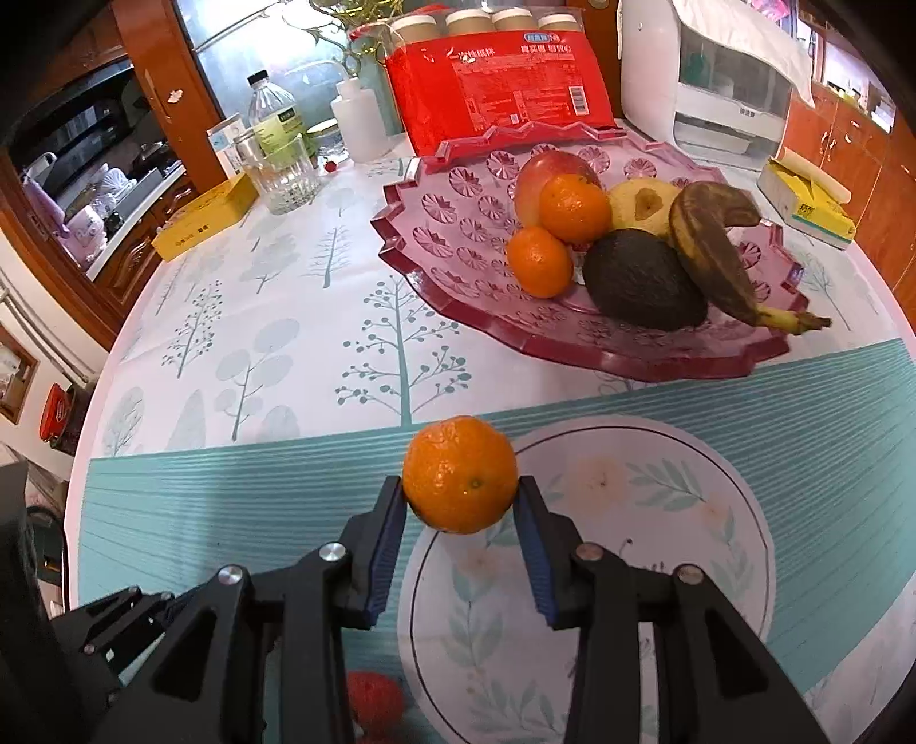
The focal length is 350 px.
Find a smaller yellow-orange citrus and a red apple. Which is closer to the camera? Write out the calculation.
Smaller yellow-orange citrus: pixel (459, 481), depth ≈ 10.5 cm
Red apple: pixel (548, 163), depth ≈ 19.7 cm
Compare the depths: 10.5 < 19.7
Answer: smaller yellow-orange citrus
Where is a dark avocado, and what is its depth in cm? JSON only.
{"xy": [637, 283], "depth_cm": 15.8}
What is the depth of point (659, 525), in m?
0.146
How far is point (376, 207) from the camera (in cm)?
32.0
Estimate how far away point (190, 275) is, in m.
0.343
